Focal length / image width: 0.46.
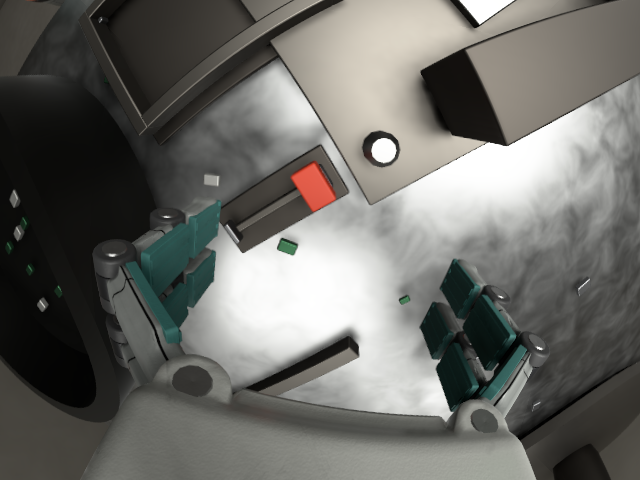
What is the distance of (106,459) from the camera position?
0.025 metres

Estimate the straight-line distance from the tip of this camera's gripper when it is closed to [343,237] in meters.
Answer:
0.140

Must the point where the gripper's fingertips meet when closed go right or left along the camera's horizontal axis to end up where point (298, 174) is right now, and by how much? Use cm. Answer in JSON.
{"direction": "left", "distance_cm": 2.2}

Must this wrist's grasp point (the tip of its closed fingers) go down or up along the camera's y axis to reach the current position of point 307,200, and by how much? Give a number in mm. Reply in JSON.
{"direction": "up", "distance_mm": 46}

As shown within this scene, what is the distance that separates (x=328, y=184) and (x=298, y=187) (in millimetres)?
23

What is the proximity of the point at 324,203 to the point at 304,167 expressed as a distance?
32 millimetres

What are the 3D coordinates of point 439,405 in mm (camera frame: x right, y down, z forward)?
(192, 267, 392)

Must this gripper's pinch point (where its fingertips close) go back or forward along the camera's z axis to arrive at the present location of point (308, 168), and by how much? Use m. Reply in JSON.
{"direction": "forward", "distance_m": 0.067}

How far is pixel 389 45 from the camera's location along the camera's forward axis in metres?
0.187

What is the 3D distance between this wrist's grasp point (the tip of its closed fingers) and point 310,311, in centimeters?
18.7

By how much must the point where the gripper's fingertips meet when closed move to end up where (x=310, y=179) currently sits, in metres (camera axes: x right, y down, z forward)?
(-0.013, -0.062, 0.070)

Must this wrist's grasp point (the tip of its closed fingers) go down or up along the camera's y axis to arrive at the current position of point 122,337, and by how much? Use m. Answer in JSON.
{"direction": "down", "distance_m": 0.018}

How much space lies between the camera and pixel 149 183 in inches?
10.67

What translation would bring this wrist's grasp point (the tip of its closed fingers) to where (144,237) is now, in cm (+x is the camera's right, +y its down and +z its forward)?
(-6.6, -1.7, -5.9)

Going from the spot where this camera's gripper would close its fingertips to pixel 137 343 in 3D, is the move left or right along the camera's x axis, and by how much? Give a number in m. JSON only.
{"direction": "left", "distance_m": 0.047}

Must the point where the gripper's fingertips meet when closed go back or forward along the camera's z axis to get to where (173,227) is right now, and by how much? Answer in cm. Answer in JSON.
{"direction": "back", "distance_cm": 4.6}

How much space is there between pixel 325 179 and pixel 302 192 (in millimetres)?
20

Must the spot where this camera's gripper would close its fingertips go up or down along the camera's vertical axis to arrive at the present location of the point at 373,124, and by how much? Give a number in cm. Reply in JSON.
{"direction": "up", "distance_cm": 10.6}

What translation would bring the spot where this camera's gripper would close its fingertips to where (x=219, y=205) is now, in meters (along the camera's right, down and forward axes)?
(-0.053, -0.032, -0.015)

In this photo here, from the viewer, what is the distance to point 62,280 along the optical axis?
158 mm
